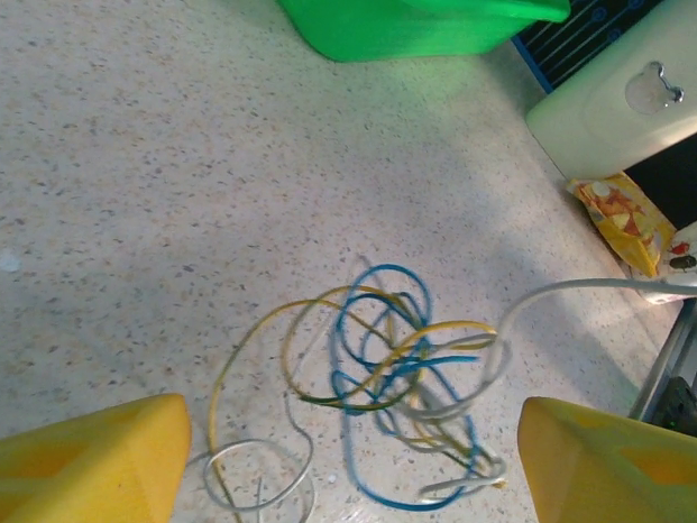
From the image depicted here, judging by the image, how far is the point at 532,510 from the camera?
27.7cm

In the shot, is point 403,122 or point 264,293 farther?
point 403,122

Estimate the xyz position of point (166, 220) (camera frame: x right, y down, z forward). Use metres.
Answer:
(-0.094, -0.021, 0.224)

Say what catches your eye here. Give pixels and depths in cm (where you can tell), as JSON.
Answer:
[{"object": "desk", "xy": [156, 159], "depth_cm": 23.5}, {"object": "cables", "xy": [381, 373]}]

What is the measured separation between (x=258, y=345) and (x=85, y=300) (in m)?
0.081

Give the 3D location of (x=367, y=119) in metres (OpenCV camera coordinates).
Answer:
(0.015, -0.115, 0.354)

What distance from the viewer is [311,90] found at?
1.084 ft

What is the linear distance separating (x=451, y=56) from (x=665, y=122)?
0.750 ft

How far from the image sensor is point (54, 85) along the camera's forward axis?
0.722 feet

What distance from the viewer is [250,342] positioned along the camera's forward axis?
22.2 centimetres

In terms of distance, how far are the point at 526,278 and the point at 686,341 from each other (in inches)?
11.50

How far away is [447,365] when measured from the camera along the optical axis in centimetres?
28.9

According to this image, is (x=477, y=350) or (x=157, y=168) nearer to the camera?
(x=157, y=168)

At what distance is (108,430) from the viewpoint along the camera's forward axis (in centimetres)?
7.3

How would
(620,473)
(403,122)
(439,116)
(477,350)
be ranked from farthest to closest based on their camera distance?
1. (439,116)
2. (403,122)
3. (477,350)
4. (620,473)

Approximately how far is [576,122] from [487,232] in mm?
214

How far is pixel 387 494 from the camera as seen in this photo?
8.98 inches

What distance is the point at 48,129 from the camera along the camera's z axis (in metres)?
0.210
